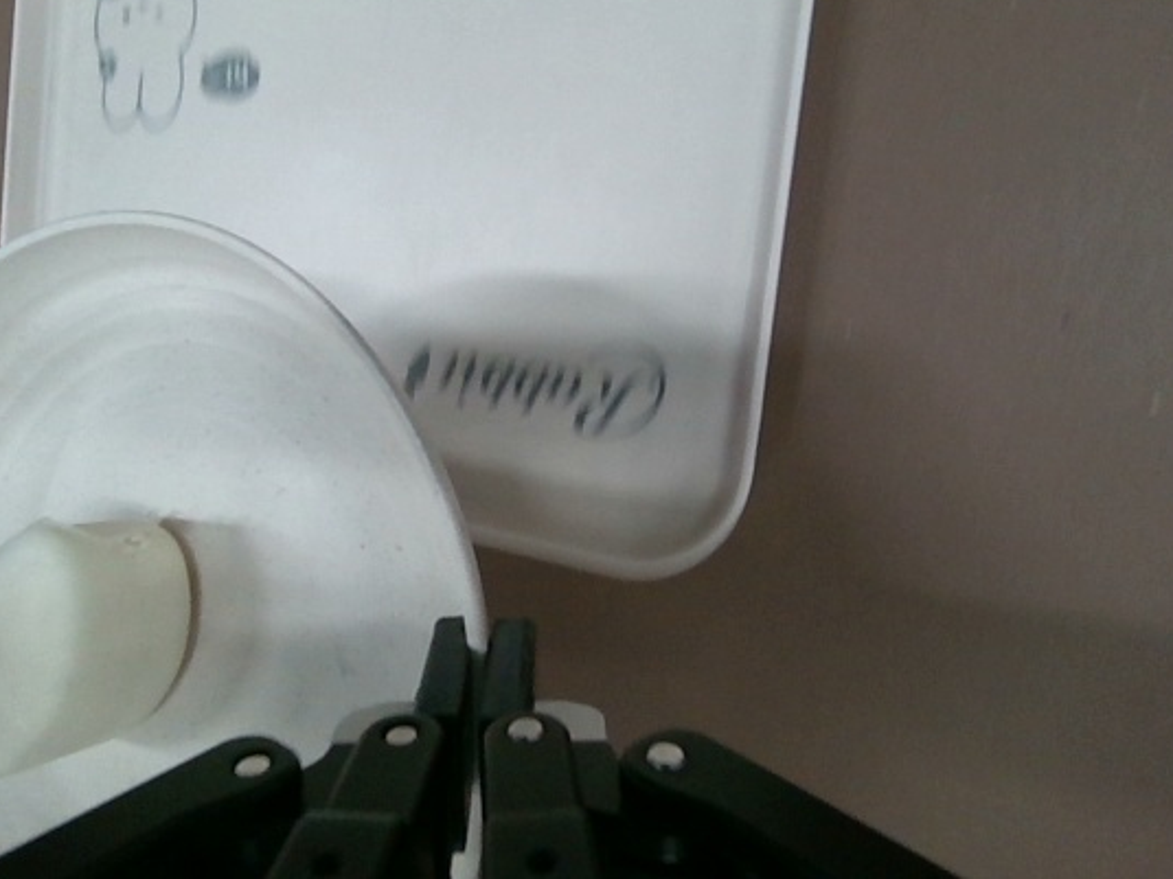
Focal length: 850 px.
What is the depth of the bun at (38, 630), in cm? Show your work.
Physical size ≈ 4.6 cm
Endpoints: (3, 543), (86, 749)
Size in the image = √((86 − 3)² + (749 − 543)²) = 222 px
Distance from the camera = focal length × physical size / size in the image = 850 × 4.6 / 222 = 17.6 cm
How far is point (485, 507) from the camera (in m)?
0.261
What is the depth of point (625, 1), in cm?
23.8
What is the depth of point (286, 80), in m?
0.287
